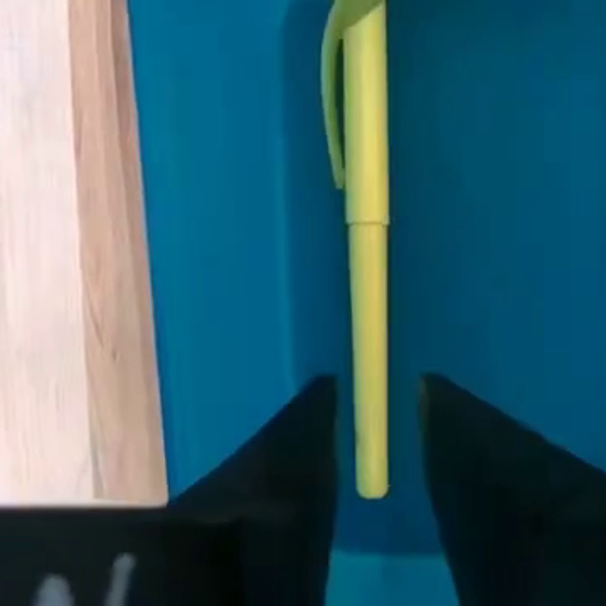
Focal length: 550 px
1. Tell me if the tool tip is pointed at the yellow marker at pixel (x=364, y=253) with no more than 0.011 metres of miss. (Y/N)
N.
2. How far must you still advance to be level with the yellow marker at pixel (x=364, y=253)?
The yellow marker at pixel (x=364, y=253): 1.2 inches.
